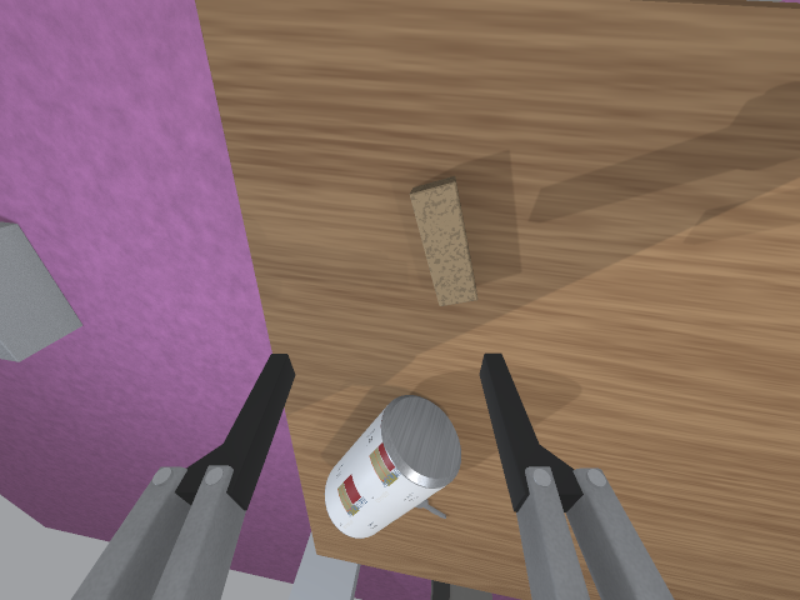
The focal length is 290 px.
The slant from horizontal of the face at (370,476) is 41 deg.
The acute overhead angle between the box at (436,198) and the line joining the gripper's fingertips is 74 deg.
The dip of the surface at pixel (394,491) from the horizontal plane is 11 deg.
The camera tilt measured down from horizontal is 57 deg.
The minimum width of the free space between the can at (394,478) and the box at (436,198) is 8.9 centimetres.
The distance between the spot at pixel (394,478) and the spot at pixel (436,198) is 17.1 centimetres.
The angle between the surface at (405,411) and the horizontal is 90 deg.
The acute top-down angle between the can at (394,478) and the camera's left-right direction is 62 deg.
